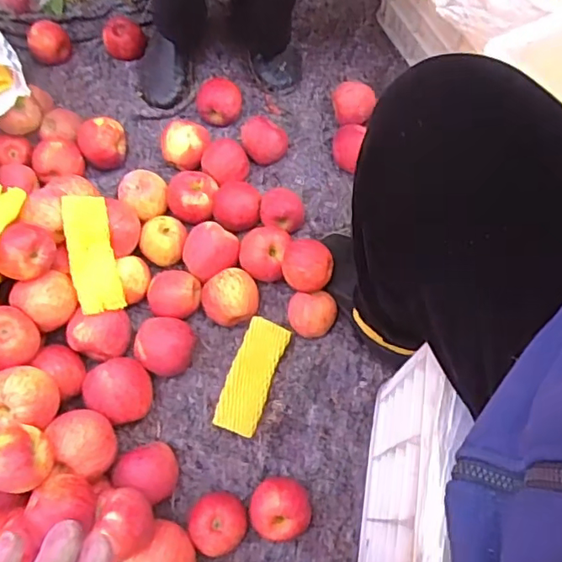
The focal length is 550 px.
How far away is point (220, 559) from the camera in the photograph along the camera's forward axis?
703mm

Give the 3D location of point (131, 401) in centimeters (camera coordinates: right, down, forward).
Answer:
(-18.9, 15.3, 69.6)

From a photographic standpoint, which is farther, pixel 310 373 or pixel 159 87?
pixel 159 87

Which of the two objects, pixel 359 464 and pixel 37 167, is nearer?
pixel 359 464

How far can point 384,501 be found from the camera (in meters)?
0.603

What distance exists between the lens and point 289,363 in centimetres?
76.9

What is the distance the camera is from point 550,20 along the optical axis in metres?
0.606

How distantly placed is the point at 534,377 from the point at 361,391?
0.463 metres

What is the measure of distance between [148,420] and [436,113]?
1.798 feet

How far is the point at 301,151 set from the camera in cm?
86.8

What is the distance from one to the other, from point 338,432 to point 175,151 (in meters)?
0.484

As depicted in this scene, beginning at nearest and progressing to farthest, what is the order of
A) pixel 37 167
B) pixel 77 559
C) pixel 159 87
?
pixel 77 559 < pixel 37 167 < pixel 159 87

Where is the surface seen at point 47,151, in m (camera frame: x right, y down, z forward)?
(-0.354, -0.197, 0.833)

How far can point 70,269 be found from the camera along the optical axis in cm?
72.1

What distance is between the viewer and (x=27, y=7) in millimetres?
985

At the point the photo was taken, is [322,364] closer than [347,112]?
Yes

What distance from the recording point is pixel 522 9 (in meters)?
0.628

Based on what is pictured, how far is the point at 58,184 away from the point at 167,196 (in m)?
0.152

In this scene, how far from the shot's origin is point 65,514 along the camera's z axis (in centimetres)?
58.4

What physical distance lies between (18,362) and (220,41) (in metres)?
0.652

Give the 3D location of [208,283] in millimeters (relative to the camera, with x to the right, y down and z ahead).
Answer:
(-100, 3, 754)

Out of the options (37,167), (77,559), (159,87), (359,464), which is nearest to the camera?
(77,559)

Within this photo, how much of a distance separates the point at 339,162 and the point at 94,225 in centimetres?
37.3
